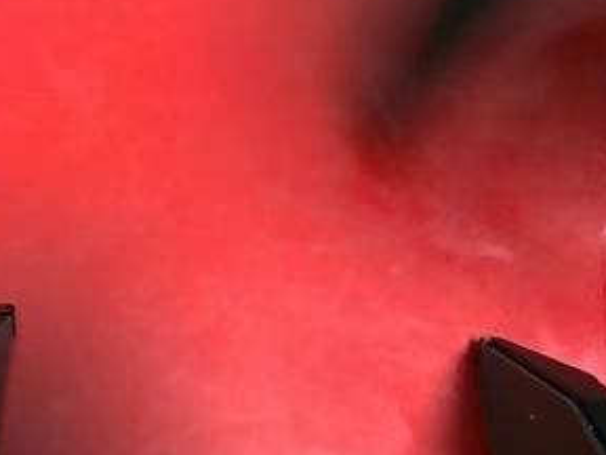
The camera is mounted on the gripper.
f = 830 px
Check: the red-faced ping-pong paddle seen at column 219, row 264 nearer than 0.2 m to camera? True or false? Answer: True
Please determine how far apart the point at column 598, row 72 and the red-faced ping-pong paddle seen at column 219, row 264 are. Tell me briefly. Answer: The distance is about 0.087 m.
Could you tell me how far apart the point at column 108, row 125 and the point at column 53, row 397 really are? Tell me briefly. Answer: Looks like 0.048 m.
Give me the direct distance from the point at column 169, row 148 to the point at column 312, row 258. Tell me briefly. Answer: About 0.031 m, straight-line.
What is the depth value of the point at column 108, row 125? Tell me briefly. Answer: Looks like 0.142 m.
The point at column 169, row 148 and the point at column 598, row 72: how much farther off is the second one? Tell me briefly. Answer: The point at column 598, row 72 is farther by 0.032 m.
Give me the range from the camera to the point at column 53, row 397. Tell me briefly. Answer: Roughly 0.120 m from the viewpoint.
